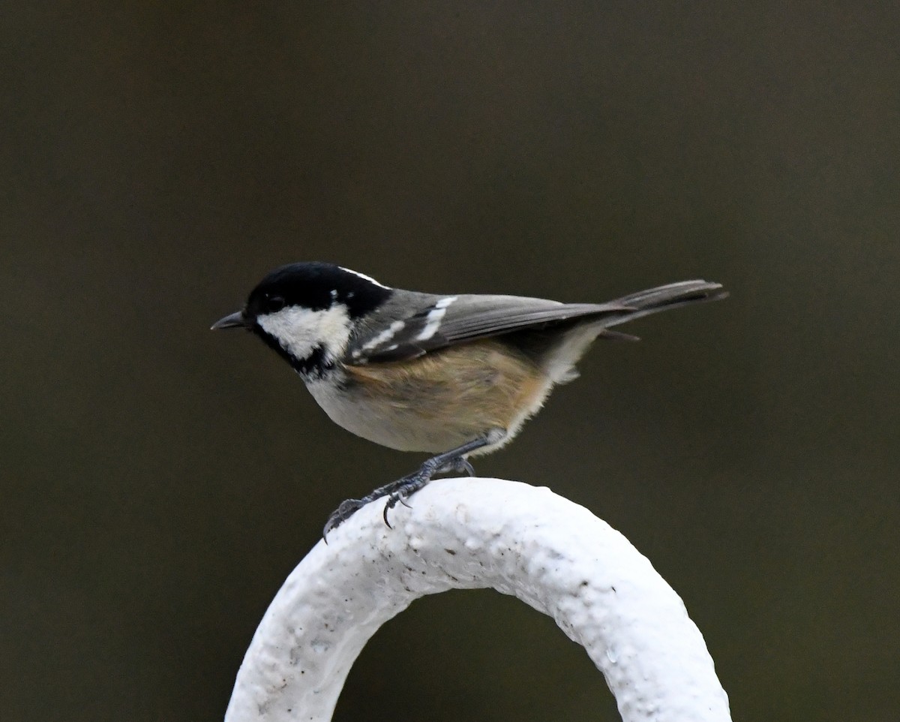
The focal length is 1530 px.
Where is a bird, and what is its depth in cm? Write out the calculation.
Position in the image: (431, 359)
Edges: (215, 329), (726, 293)
Apparent size = sqrt((726 - 215)^2 + (329 - 293)^2) = 512 px
Physical size: about 10.6 cm
Distance = focal length * physical size / apparent size = 1530 * 10.6 / 512 = 31.7 cm
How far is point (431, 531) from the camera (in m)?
0.239
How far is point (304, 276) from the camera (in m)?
0.311
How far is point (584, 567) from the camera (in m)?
0.219
